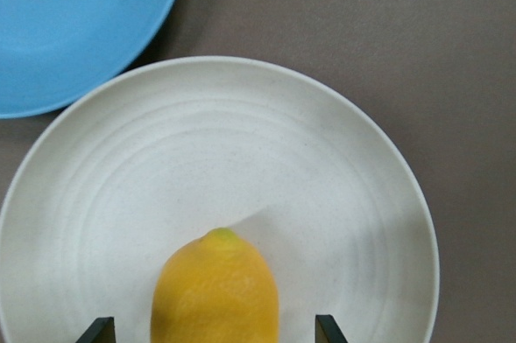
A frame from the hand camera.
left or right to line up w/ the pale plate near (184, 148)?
Left!

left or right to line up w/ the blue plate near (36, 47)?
Left!

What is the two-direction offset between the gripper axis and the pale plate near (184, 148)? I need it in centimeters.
You'd move 1.8cm left and 8.4cm up.

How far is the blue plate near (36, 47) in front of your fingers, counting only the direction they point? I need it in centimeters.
Still 3.1cm.

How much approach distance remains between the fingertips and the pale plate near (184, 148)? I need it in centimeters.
3.0cm.

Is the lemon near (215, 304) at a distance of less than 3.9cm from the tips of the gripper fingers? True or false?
True

